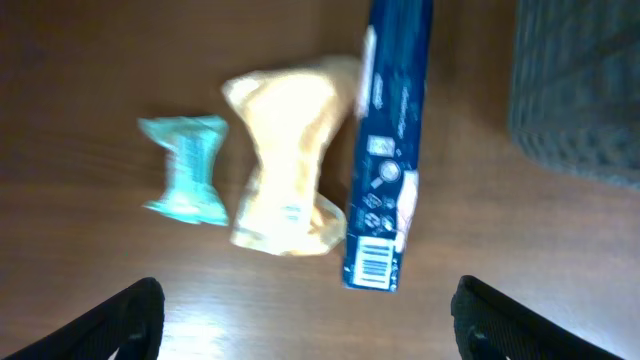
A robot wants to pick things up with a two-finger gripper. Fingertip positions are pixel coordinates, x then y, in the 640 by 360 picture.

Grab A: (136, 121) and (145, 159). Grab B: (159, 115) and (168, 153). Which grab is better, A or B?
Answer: B

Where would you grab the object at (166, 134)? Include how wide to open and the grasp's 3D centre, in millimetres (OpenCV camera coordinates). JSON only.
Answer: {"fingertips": [[169, 169], [225, 162]], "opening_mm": 69, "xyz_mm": [-140, -17, 364]}

